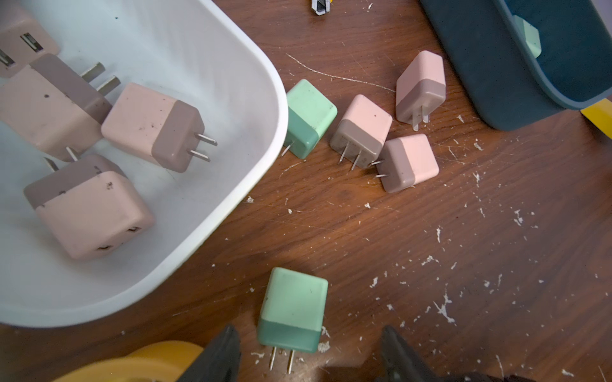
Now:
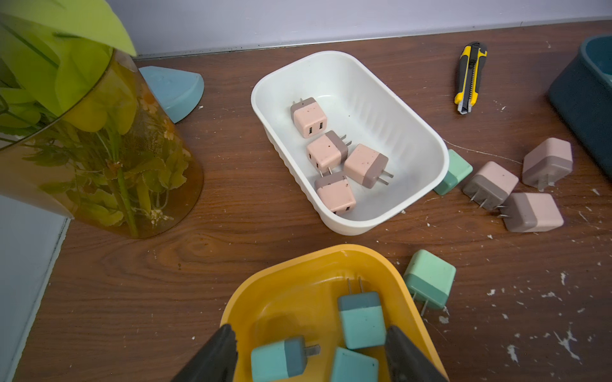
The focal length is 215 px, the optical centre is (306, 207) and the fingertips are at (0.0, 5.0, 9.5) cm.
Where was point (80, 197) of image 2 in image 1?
out of view
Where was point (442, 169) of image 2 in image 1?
[278, 124]
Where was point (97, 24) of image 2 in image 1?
out of view
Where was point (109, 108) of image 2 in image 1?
out of view
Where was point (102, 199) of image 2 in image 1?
out of view
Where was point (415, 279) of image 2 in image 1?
[270, 326]
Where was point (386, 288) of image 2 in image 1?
out of view
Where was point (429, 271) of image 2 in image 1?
[290, 306]
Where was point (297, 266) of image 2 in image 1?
out of view
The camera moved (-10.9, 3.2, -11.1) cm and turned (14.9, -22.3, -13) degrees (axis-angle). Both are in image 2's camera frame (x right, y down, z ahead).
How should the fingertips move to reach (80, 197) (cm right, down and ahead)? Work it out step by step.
Same point in image 1: out of view, so can't triangulate
Depth by eye ≈ 19.4 cm
Right of the camera = (x - centre x) * depth / focal length = (80 - 306) * 19.4 / 215 = -20.4 cm
Down from the camera = (y - centre y) * depth / focal length = (197 - 207) * 19.4 / 215 = -0.9 cm
Offset = (right, down, depth) - fingertips = (-20.4, -0.9, 19.4) - (0.0, 5.0, 9.5) = (-20.4, -5.9, 9.9) cm
If I closed now, would that point be between the fingertips? no
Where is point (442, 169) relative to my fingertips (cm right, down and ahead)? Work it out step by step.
Same point in image 1: (278, 124)
Lens distortion: small
Without the rotation = (278, 124) rotated by (-14.9, 22.3, 13) degrees = (375, 187)
Parallax in x = 375 - 442 = -67 px
Pixels from centre = 375 - 306 = 69 px
Depth = (focal length * move right - pixels from centre * move ahead) / parallax = (215 * (-10.9) - 69 * (-11.1)) / (-67) = (-2343.5 - (-765.9)) / (-67) = -1577.6 / (-67) = 23.5 cm
Right of the camera ≈ 15.0 cm
Down from the camera ≈ -3.9 cm
Offset = (right, down, depth) - fingertips = (15.0, -3.9, 23.5) - (0.0, 5.0, 9.5) = (15.0, -8.9, 14.0) cm
If I closed now, would that point be between the fingertips? no
